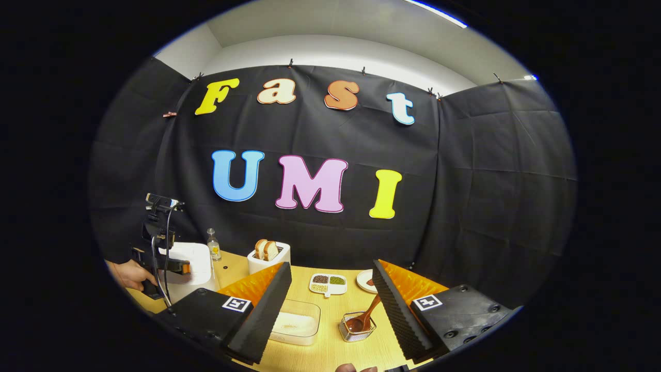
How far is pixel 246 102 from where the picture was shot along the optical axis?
781 millimetres

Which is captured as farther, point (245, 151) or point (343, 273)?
point (245, 151)

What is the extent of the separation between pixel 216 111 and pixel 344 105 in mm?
800

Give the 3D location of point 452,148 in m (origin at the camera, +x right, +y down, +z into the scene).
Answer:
(0.779, -0.301, 0.826)

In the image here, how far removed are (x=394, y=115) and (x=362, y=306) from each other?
111.5 centimetres

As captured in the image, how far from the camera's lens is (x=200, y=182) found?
74.8cm

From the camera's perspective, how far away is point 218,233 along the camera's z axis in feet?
2.619

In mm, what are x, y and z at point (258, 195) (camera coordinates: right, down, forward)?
(-388, 35, 826)

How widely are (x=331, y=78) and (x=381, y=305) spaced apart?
135.0 centimetres

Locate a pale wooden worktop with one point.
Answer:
(330, 351)

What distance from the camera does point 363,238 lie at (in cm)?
88.3

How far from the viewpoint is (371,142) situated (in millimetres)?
870

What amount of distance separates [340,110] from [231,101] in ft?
2.300

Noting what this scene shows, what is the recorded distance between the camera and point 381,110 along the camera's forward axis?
86.8 cm

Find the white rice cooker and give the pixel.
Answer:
(193, 266)

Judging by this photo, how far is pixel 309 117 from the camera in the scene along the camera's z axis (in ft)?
2.729

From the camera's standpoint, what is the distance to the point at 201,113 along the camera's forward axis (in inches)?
27.39

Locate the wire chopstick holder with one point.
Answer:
(357, 337)

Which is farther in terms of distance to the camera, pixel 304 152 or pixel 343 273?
pixel 304 152
